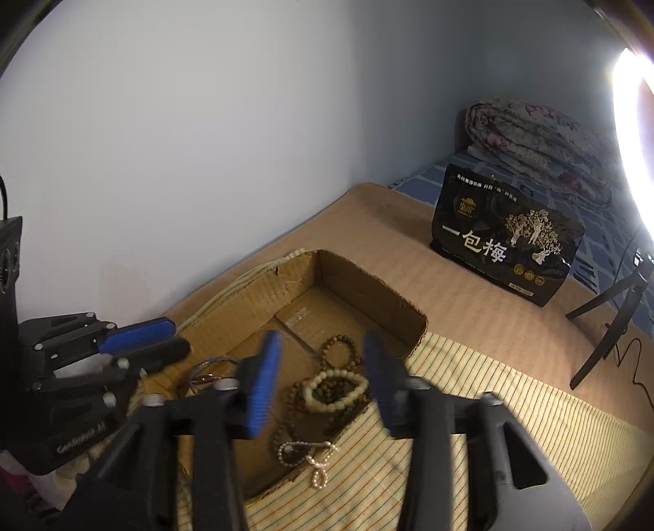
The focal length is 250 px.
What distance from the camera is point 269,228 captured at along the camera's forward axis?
432 millimetres

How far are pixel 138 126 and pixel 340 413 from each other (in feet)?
1.281

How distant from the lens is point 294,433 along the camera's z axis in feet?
0.665

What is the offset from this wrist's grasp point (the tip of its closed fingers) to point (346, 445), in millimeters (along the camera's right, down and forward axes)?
(22, 128, 67)

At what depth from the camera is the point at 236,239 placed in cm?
39.3

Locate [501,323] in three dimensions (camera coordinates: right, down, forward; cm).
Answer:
(24.5, 7.1, 27.5)

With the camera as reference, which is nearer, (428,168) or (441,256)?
(441,256)

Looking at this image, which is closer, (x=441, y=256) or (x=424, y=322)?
(x=424, y=322)

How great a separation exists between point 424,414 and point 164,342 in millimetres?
139

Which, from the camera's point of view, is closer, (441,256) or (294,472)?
(294,472)

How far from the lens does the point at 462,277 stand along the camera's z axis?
0.342 meters

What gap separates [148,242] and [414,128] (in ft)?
2.278

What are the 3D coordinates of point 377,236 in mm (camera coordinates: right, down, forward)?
(95, -61, 424)

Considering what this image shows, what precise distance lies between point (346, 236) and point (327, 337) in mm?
205

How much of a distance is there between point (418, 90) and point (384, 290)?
621 millimetres

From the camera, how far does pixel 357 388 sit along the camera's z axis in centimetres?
21.7

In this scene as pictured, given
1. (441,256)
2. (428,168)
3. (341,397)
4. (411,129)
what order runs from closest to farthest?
1. (341,397)
2. (441,256)
3. (411,129)
4. (428,168)

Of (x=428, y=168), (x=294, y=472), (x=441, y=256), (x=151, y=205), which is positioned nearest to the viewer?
(x=294, y=472)

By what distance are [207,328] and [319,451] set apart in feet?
0.558

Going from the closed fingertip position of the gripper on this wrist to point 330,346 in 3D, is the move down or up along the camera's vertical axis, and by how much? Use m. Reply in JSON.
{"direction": "down", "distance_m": 0.045}

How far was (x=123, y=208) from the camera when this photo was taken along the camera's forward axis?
0.239 metres

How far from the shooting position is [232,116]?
11.26 inches

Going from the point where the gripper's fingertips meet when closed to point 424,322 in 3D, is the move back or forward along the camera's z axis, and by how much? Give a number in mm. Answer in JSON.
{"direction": "forward", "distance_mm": 91}

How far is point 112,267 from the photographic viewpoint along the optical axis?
25.6cm

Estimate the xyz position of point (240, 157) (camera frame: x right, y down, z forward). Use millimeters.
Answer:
(-120, -169, 330)

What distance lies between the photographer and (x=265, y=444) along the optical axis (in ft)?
0.643

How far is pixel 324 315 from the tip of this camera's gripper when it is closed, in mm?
170
